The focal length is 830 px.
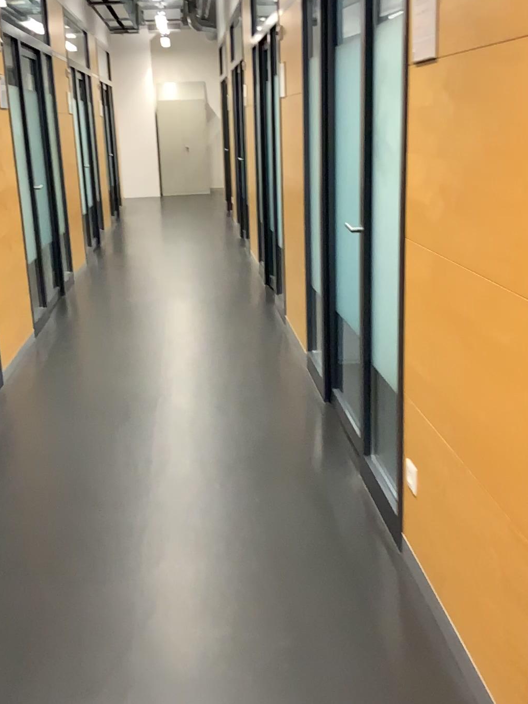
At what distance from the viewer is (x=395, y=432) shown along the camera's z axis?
9.28ft

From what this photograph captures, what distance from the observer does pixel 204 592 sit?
2.64 metres

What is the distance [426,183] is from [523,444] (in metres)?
0.87

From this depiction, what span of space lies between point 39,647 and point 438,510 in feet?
3.93

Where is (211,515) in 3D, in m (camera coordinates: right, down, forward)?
(-0.20, 0.62, 3.16)

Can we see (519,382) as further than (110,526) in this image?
No

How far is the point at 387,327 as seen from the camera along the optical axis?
285 centimetres

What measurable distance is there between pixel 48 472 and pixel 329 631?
1.63 meters

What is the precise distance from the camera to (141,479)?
3479 mm

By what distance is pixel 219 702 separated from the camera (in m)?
2.15

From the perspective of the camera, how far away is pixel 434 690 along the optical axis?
217 cm

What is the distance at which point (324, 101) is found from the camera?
3869mm

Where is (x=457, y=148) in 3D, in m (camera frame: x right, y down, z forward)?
(0.47, -0.49, 2.01)

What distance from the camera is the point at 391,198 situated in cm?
278

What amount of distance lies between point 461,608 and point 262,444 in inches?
70.0

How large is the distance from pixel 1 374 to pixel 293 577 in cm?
271

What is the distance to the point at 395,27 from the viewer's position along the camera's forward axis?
2.63m

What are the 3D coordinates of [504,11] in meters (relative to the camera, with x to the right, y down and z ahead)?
(0.48, -0.68, 1.66)

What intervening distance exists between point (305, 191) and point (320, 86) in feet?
2.23
